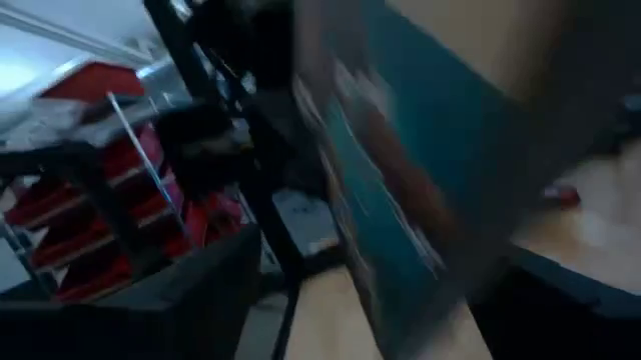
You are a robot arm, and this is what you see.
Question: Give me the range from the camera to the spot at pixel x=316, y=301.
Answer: 51.9cm

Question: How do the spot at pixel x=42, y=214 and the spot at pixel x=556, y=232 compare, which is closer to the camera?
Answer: the spot at pixel x=556, y=232

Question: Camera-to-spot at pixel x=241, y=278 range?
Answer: 7.9cm

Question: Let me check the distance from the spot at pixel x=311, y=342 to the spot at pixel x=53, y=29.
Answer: 272.2cm

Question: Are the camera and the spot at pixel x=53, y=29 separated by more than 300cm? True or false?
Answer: false

